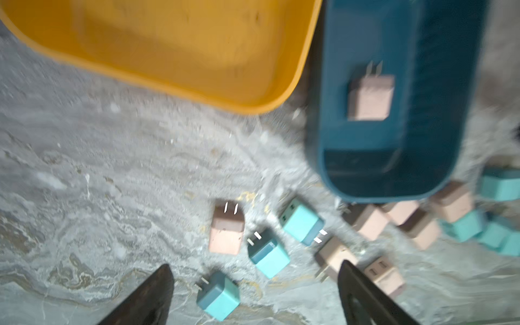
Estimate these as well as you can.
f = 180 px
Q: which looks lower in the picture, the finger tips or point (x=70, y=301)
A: point (x=70, y=301)
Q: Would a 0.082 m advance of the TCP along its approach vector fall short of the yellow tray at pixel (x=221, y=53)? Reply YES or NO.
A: YES
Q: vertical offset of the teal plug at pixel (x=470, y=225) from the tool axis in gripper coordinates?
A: 0.110 m down
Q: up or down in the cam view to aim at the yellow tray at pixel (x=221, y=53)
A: up
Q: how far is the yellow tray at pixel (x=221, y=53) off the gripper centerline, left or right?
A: 0.041 m left
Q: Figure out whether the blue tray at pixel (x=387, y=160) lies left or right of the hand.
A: right
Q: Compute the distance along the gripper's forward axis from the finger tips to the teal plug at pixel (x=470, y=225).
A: approx. 0.144 m
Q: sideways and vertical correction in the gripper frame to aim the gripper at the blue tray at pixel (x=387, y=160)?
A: 0.190 m right, then 0.024 m down
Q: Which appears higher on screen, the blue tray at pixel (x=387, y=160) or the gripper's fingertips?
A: the blue tray at pixel (x=387, y=160)
